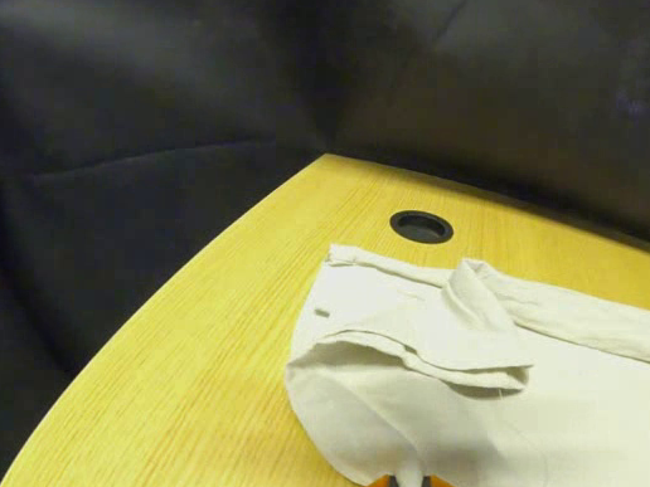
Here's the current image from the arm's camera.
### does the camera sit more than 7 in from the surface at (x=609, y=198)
Yes.

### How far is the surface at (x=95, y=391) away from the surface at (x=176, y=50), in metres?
0.317 m

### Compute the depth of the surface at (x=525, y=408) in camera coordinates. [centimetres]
I'd say 16.5 cm.

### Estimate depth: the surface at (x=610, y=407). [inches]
It's roughly 6.4 in from the lens.

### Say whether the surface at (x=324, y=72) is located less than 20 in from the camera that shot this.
Yes.

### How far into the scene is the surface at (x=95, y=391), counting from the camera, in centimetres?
The depth is 17.8 cm.

